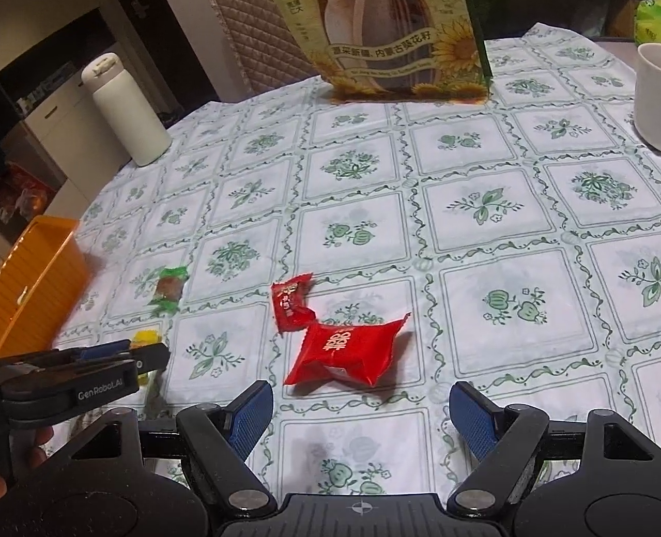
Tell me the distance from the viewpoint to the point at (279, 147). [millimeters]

402mm

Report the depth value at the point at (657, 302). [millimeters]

169mm

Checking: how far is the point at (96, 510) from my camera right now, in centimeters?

4.6cm

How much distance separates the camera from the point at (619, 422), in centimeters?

6.7cm

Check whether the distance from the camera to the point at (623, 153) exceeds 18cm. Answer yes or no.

yes

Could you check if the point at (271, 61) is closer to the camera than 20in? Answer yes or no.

no

